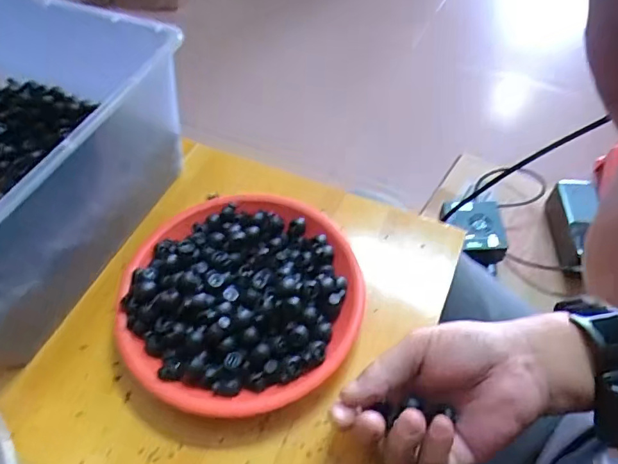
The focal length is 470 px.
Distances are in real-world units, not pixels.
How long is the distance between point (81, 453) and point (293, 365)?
161 mm

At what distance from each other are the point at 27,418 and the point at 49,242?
0.429 feet

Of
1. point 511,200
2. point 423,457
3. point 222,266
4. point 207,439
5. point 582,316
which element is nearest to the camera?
point 423,457

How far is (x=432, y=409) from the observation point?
12.10 inches

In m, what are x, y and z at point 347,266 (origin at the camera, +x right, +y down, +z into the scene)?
(0.033, 0.029, 0.398)

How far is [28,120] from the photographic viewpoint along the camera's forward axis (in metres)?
0.478

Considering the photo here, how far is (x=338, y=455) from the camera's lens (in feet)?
1.087

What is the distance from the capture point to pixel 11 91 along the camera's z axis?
489 mm

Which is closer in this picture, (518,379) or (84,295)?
(518,379)

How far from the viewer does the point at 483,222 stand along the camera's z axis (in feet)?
2.017

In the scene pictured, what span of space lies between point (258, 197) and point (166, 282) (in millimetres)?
111

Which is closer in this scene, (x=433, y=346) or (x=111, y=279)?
(x=433, y=346)

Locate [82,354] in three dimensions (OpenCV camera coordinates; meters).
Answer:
(-0.182, 0.098, 0.378)

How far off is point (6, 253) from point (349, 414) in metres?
0.269

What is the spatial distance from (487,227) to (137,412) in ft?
1.517

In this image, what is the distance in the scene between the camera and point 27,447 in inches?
13.19

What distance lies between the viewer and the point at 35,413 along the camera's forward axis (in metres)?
0.348

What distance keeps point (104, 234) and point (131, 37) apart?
172mm

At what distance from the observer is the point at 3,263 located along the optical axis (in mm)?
341

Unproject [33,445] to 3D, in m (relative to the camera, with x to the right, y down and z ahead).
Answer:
(-0.196, 0.152, 0.335)

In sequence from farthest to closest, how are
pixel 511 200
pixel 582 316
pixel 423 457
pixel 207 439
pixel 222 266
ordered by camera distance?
pixel 511 200 > pixel 222 266 > pixel 207 439 > pixel 582 316 > pixel 423 457

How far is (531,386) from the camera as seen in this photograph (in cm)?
28.7

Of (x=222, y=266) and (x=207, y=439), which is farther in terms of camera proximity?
(x=222, y=266)
